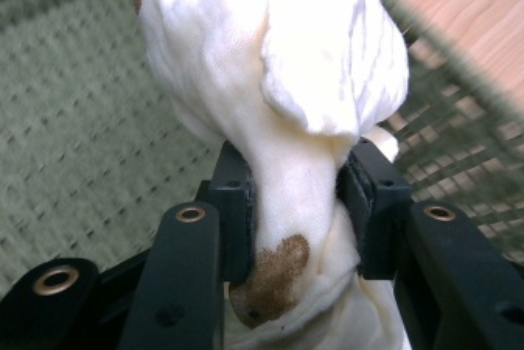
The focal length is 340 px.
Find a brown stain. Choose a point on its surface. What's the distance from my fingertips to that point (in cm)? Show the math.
Where the fingertips would meet: at (300, 172), depth ~ 11.2 cm
Brown stain: at (262, 299), depth ~ 8.4 cm
Forward = object depth - fingertip depth = 8.4 - 11.2 = -2.8 cm
Right of the fingertips ~ -1.2 cm
Down from the fingertips ~ 3.1 cm
Total distance = sqrt(forward**2 + right**2 + down**2) = sqrt((-2.8)**2 + (-1.2)**2 + 3.1**2) = 4.3 cm
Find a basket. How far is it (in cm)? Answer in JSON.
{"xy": [72, 159], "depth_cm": 20.0}
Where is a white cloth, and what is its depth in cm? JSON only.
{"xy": [279, 59], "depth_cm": 8.0}
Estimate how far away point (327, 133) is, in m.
0.082
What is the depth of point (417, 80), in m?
0.141
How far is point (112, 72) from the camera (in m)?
0.225
